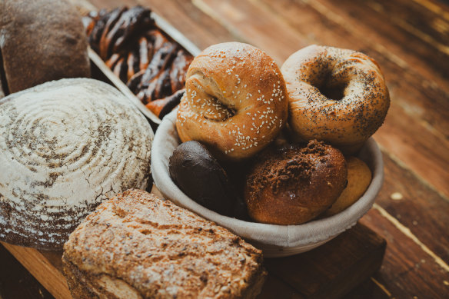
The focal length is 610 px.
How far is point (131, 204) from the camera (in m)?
0.589
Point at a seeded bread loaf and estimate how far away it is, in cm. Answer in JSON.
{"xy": [157, 254], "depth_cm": 53.9}
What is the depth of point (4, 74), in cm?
75.7
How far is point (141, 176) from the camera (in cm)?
67.2
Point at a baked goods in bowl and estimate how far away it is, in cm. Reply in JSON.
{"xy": [260, 230], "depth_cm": 57.6}
